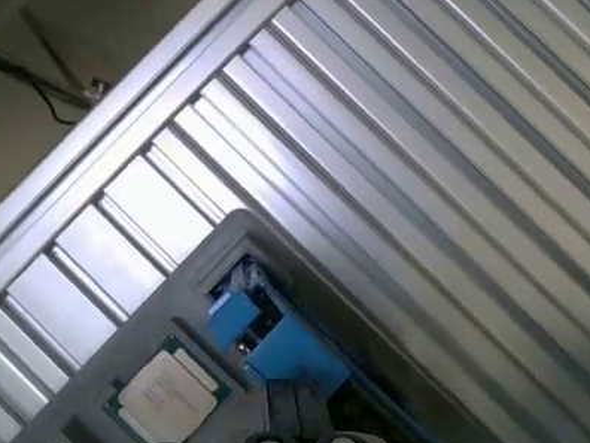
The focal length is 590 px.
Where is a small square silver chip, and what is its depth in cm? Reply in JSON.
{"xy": [166, 393], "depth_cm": 30.8}
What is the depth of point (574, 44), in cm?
33.5
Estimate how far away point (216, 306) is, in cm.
17.8
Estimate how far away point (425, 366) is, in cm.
32.5
